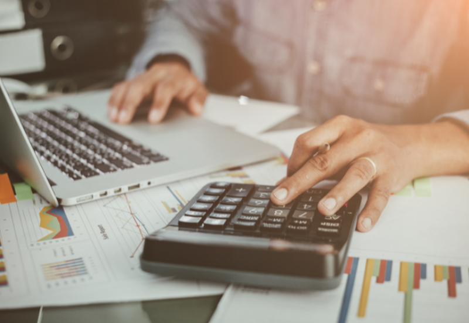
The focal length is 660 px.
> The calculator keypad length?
0.128 m
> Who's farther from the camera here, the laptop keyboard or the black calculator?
The laptop keyboard
